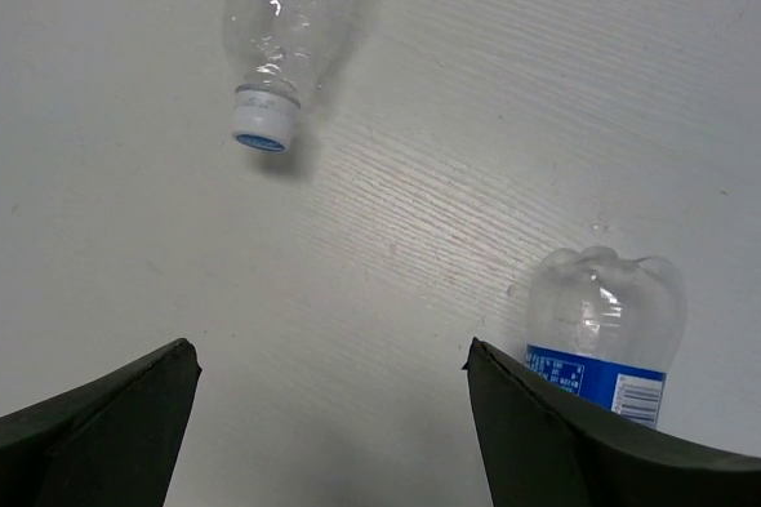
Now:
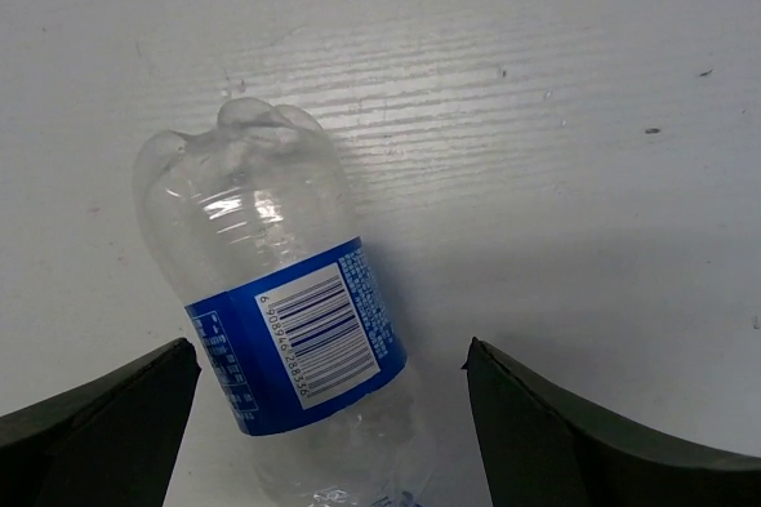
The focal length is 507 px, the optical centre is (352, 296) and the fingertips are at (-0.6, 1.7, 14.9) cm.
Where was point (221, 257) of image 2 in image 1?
[602, 339]
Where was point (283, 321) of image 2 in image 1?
[624, 398]
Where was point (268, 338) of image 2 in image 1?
[609, 402]
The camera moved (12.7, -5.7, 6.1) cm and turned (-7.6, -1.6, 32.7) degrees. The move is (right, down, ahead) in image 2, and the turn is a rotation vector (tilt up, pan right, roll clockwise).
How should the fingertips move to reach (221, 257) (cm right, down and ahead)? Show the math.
In image 1: (602, 339)
Lens distortion: small
With the camera's turn undone = (602, 339) rotated by (7.6, 1.6, -32.7) degrees = (587, 125)
Disparity in x = 587 - 221 = 366 px
Pixels from centre = 587 - 352 = 235 px
Depth = (focal length * move right - pixels from centre * move ahead) / disparity = (507 * 12.7 - 235 * 6.1) / 366 = (6438.9 - 1433.5) / 366 = 5005.4 / 366 = 13.7 cm
Right of the camera = (x - centre x) * depth / focal length = (221 - 352) * 13.7 / 507 = -3.5 cm
Down from the camera = (y - centre y) * depth / focal length = (257 - 296) * 13.7 / 507 = -1.1 cm
Offset = (right, down, depth) - fingertips = (-3.5, -1.1, 13.7) - (-0.6, 1.7, 14.9) = (-2.9, -2.8, -1.2) cm
If I closed now, would that point be between the fingertips? no
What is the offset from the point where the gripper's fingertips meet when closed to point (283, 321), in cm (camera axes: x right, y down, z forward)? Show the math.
In image 1: (624, 398)
Lens distortion: small
With the camera's turn undone = (624, 398) rotated by (7.6, 1.6, -32.7) degrees = (636, 165)
Disparity in x = 636 - 283 = 353 px
Pixels from centre = 636 - 352 = 284 px
Depth = (focal length * move right - pixels from centre * move ahead) / disparity = (507 * 12.7 - 284 * 6.1) / 353 = (6438.9 - 1732.4) / 353 = 4706.5 / 353 = 13.3 cm
Right of the camera = (x - centre x) * depth / focal length = (283 - 352) * 13.3 / 507 = -1.8 cm
Down from the camera = (y - centre y) * depth / focal length = (321 - 296) * 13.3 / 507 = 0.7 cm
Offset = (right, down, depth) - fingertips = (-1.8, 0.7, 13.3) - (-0.6, 1.7, 14.9) = (-1.2, -1.0, -1.6) cm
If I closed now, would that point be between the fingertips? no
